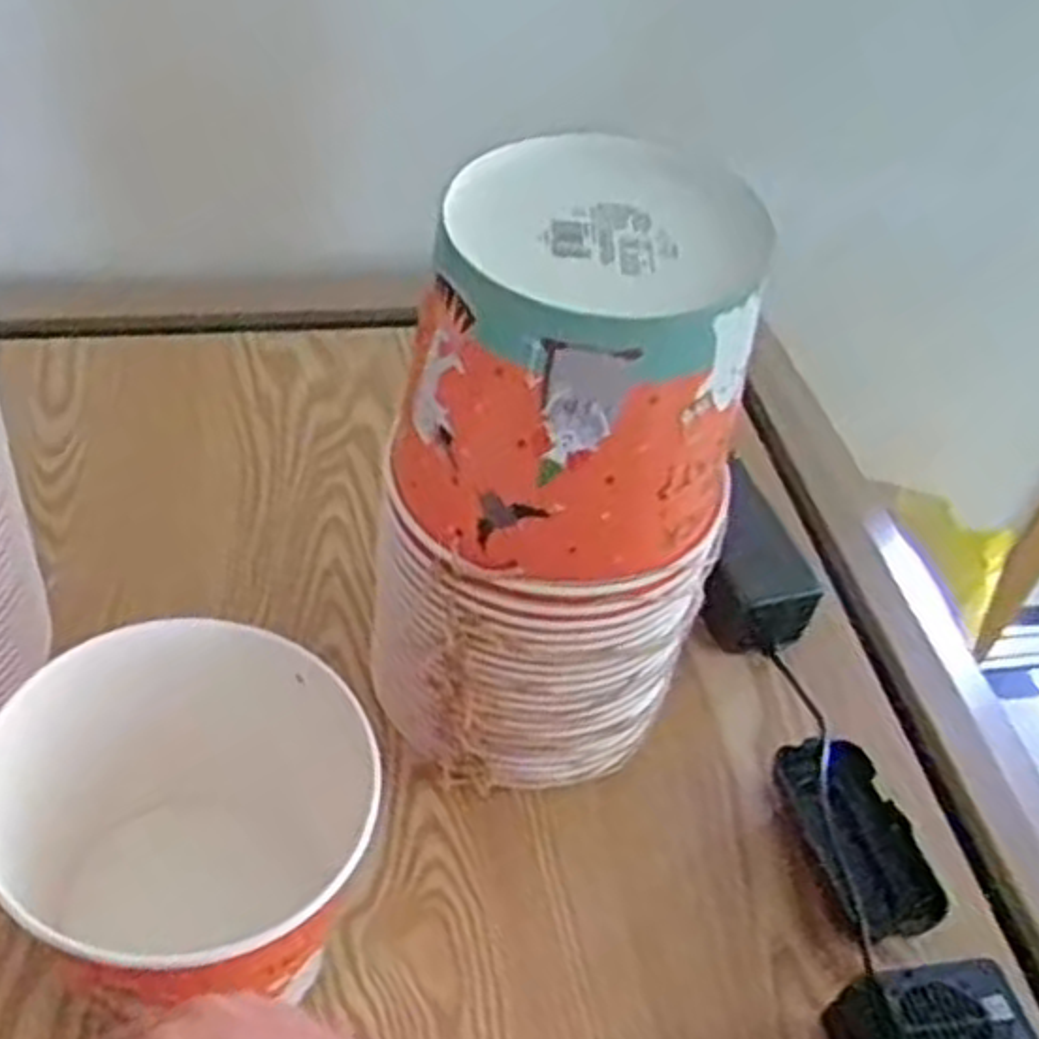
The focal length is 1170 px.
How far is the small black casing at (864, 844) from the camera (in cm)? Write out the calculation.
Opposite edges: (808, 737), (908, 937)
Actual size ≈ 11.3 cm
Size in pixels = √((908 - 808)² + (937 - 737)²) = 224 px
Depth = focal length · actual size / size in pixels = 1170 · 11.3 / 224 = 59.0 cm
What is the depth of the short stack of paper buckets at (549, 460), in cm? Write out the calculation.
Opposite edges: (616, 135), (507, 789)
Actual size ≈ 31.5 cm
Size in pixels = √((616 - 507)² + (789 - 135)²) = 663 px
Depth = focal length · actual size / size in pixels = 1170 · 31.5 / 663 = 55.6 cm
